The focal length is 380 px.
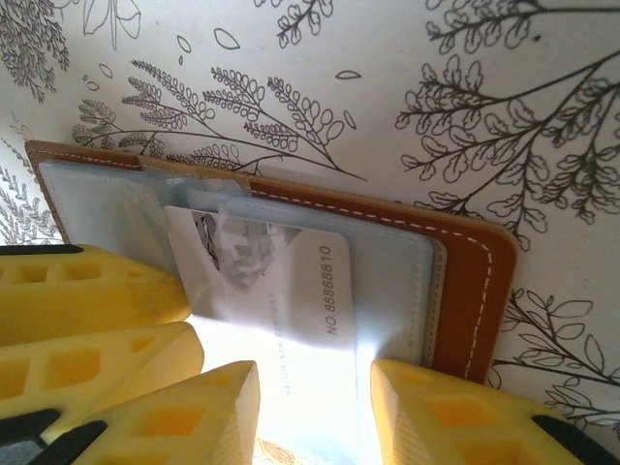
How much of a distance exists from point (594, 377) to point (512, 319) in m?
0.017

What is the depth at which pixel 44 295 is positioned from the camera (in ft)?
0.330

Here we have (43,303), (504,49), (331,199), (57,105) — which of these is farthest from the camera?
(57,105)

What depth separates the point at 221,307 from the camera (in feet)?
0.359

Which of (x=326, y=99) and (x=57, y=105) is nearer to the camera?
(x=326, y=99)

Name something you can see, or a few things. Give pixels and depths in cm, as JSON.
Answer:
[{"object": "card", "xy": [281, 276], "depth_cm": 9.2}]

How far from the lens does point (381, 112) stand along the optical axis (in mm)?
69

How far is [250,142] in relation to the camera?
8.9cm

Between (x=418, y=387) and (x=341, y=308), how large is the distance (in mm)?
23

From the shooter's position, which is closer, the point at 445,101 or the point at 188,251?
the point at 445,101

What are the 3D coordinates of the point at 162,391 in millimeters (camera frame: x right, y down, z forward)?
(-30, 31, 74)

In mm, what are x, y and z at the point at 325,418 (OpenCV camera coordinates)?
(4, 56, 114)

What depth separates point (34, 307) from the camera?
10.0 centimetres

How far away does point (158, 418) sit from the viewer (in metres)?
0.069

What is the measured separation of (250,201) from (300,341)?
4.0 centimetres

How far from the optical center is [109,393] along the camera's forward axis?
77 millimetres

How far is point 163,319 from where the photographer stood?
0.387 feet
